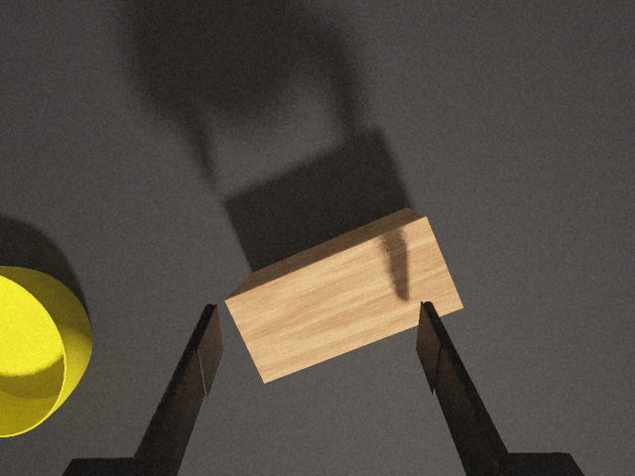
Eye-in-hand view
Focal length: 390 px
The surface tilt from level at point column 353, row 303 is 0 degrees.
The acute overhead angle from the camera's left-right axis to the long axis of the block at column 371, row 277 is 24 degrees.
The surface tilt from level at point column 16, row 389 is 0 degrees.
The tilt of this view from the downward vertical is 10 degrees.
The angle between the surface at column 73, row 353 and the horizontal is 85 degrees.
